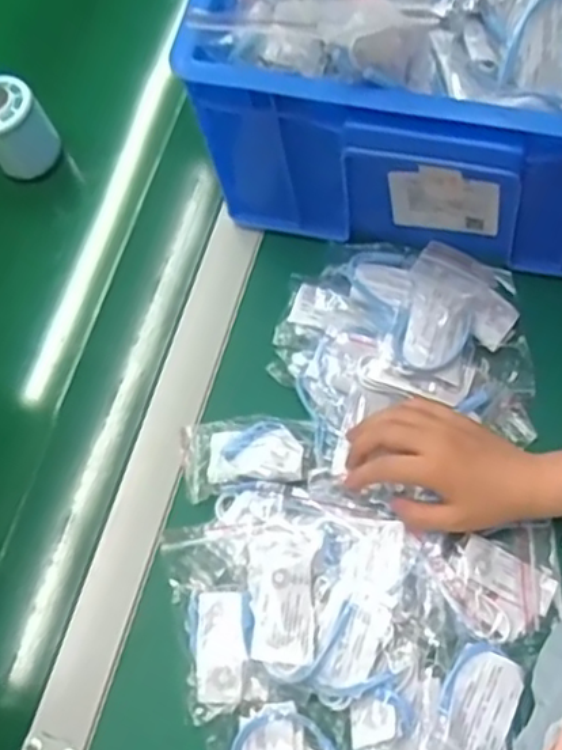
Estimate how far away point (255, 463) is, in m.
0.569
